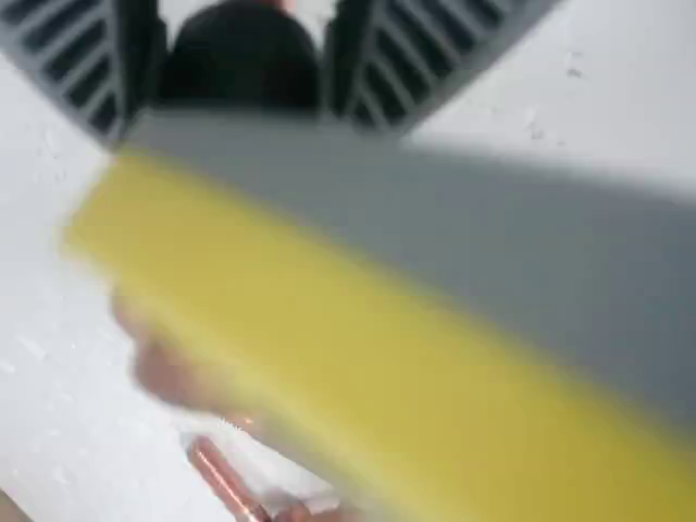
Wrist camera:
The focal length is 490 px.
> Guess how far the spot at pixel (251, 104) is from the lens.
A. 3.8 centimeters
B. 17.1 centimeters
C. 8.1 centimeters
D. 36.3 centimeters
C. 8.1 centimeters
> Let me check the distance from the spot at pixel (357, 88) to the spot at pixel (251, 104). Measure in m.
0.018 meters.
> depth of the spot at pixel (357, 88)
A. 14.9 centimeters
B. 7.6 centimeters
B. 7.6 centimeters
